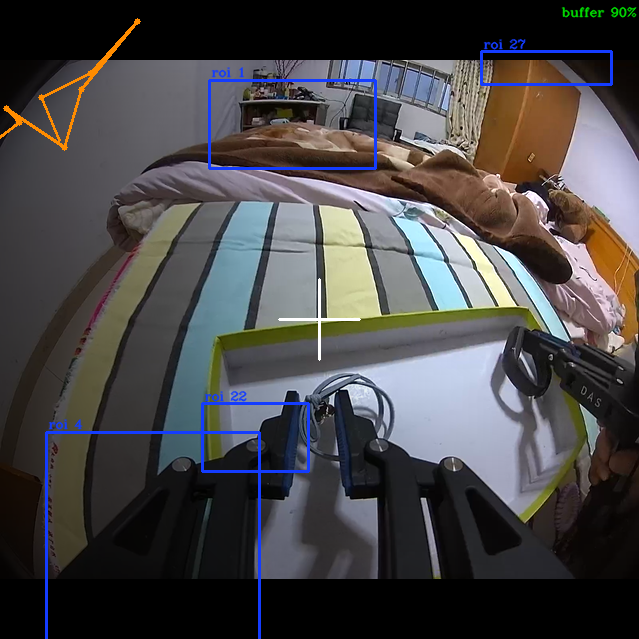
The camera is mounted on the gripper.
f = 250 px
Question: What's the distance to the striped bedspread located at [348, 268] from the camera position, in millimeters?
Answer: In camera coordinates, the striped bedspread located at [348, 268] has a depth of 217 millimetres.

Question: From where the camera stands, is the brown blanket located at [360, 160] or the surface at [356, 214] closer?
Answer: Of the brown blanket located at [360, 160] and the surface at [356, 214], nearest the camera position is the surface at [356, 214].

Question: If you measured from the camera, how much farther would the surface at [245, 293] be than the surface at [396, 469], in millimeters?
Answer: Seen from the camera, the surface at [245, 293] lies further off than the surface at [396, 469] by about 126 millimetres.

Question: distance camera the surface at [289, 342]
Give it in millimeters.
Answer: From the lens, the surface at [289, 342] is about 138 millimetres away.

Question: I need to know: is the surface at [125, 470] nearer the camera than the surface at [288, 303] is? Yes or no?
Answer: yes

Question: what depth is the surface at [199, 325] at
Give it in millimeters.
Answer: Measured from the camera, the surface at [199, 325] is 164 millimetres away.

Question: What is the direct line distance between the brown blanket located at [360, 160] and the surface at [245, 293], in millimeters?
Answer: The distance of the brown blanket located at [360, 160] from the surface at [245, 293] is about 587 millimetres.

